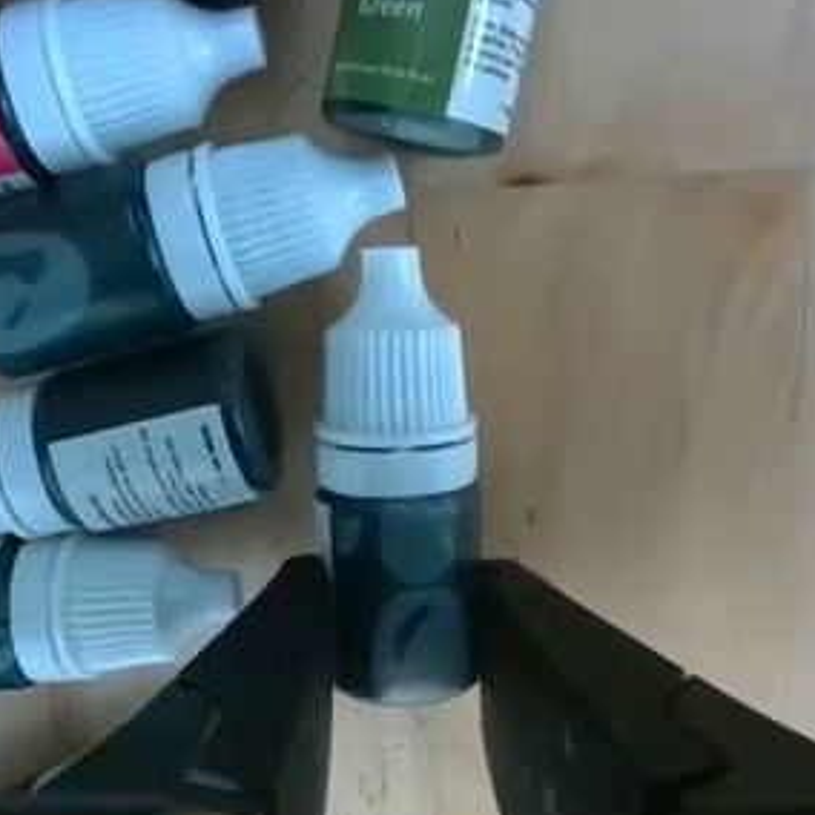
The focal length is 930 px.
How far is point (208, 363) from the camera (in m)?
0.098
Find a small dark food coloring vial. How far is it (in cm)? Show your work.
Pixel: (136, 443)
Opposite edges: (52, 376), (90, 529)
Size in the image = √((90 - 52)² + (529 - 376)²) = 158 px
Real size ≈ 1.7 cm
Distance from the camera = focal length × real size / size in the image = 930 × 1.7 / 158 = 10.0 cm
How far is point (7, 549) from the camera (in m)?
0.107
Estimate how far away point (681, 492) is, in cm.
10.9
